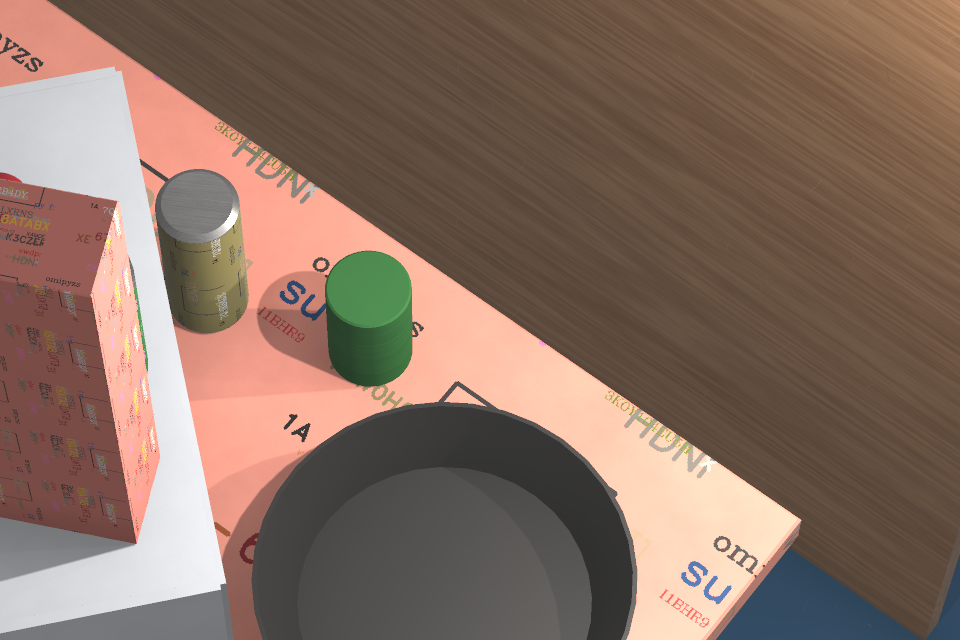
How far is the spot at (602, 616) to the can at (202, 250)?
a) 1.4 meters b) 0.3 meters c) 0.7 meters
b
Does the spot at (666, 146) or the cylinder at (369, 318) sit farther from the camera?
a) the cylinder at (369, 318) b) the spot at (666, 146)
b
Could you work out the distance between the spot at (67, 487) and the cylinder at (369, 318)?
a) 0.4 meters b) 0.2 meters
a
How far is the spot at (64, 101) to the spot at (366, 592)?
a) 0.4 meters b) 0.8 meters
a
How far from the camera would you say the can at (202, 250) is?
a) 2.4 meters b) 1.1 meters
a
Find the distance between the spot at (216, 517) and the camera.
a) 4.3 meters b) 2.4 meters c) 7.8 meters d) 1.3 meters
b
Is the distance from the camera to the spot at (67, 487) greater than the distance to the spot at (366, 592)?
a) Yes b) No
b
